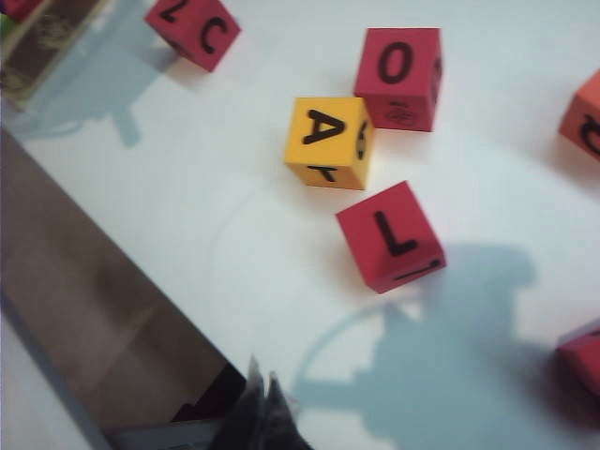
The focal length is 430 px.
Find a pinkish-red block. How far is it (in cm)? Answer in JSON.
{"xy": [398, 79], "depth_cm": 28.4}
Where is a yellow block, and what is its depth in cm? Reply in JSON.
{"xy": [328, 152], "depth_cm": 28.8}
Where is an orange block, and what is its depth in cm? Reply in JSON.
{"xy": [579, 126], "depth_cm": 26.6}
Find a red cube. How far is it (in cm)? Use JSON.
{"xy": [199, 28], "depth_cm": 37.1}
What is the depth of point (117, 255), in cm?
138.4
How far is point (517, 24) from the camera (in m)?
0.319
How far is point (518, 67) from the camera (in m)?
0.310
